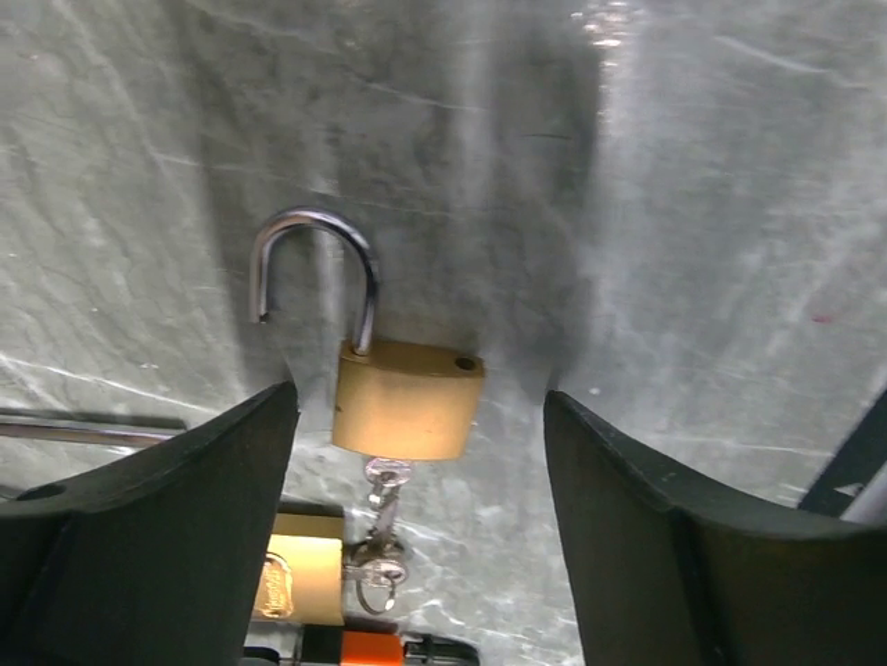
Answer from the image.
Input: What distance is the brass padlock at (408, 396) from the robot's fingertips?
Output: Around 1.5 cm to the brass padlock at (408, 396).
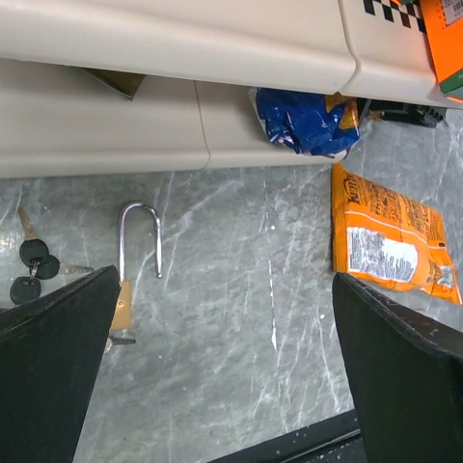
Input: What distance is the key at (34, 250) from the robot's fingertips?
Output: Around 24.7 cm to the key at (34, 250).
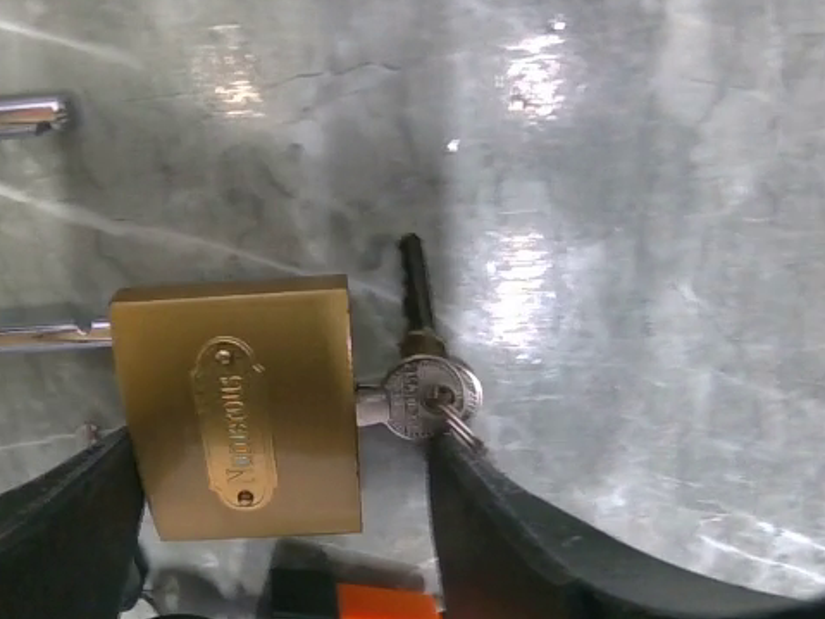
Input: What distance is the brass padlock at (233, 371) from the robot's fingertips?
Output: Around 2.9 cm to the brass padlock at (233, 371).
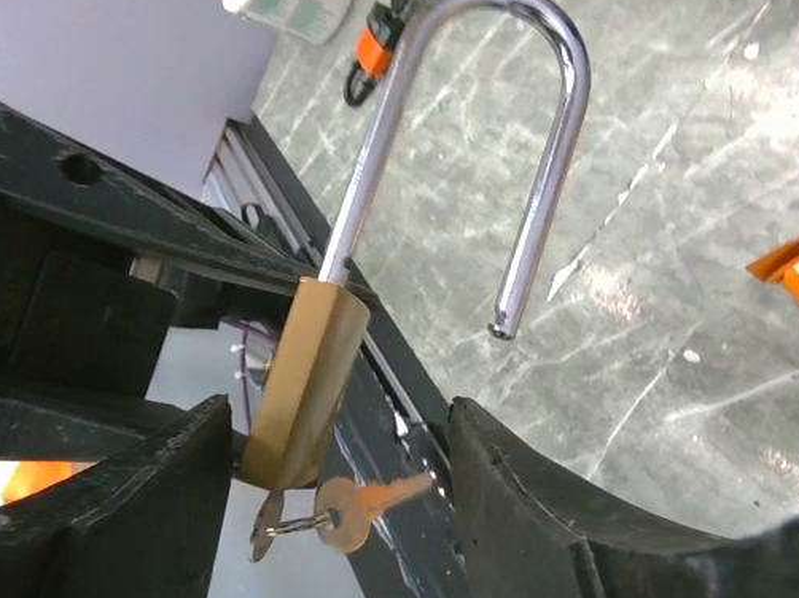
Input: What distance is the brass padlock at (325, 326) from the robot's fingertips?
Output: Around 2.7 cm to the brass padlock at (325, 326).
